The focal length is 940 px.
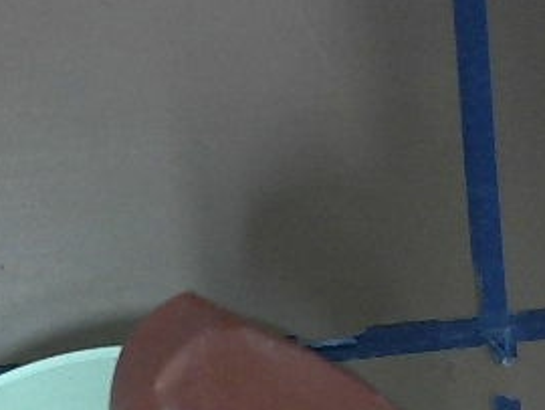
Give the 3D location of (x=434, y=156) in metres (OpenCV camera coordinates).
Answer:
(0.050, -0.015, 0.296)

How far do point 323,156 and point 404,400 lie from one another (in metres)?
0.08

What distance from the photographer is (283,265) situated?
293mm

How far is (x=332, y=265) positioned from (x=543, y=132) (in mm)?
77

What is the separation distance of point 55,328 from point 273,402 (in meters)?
0.15

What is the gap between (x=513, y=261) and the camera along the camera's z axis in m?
0.30

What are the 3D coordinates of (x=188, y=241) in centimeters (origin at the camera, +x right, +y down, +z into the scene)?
(-2.6, 1.1, 29.0)

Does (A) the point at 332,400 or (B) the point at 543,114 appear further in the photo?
(B) the point at 543,114

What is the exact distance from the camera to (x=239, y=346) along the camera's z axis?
15.6 centimetres

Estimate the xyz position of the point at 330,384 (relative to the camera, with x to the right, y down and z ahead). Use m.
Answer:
(0.010, 0.031, 0.159)

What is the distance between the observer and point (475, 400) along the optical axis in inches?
11.76

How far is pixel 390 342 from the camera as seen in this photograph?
296mm

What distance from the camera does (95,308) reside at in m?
0.29

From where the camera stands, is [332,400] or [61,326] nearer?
[332,400]

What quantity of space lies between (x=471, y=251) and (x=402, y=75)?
59 mm

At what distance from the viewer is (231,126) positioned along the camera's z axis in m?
0.29

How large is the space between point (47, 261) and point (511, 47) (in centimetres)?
15.7

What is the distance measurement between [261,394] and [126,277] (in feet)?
0.47

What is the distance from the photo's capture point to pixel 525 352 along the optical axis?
0.983ft

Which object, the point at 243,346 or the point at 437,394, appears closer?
the point at 243,346

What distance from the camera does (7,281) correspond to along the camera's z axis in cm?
28.6
